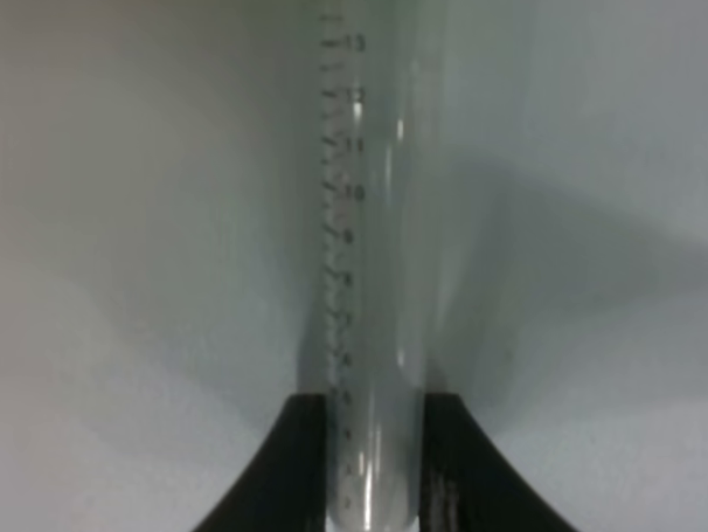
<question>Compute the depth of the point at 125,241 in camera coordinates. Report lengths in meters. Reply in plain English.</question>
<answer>The camera is 0.116 metres from the point at 125,241.</answer>
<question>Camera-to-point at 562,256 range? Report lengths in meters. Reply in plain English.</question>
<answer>0.110 metres from the camera.</answer>
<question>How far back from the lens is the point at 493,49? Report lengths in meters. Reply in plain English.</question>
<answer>Its depth is about 0.103 metres.</answer>
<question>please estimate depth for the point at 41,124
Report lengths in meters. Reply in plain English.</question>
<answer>Approximately 0.112 metres.</answer>
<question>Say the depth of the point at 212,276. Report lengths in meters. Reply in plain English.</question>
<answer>0.117 metres from the camera.</answer>
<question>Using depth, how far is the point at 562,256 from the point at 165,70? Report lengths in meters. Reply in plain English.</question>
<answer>About 0.067 metres, straight-line.</answer>
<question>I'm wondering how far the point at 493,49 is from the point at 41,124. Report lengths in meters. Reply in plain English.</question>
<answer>Approximately 0.070 metres.</answer>
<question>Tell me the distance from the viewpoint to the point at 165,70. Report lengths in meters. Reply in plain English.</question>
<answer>It's about 0.108 metres away.</answer>
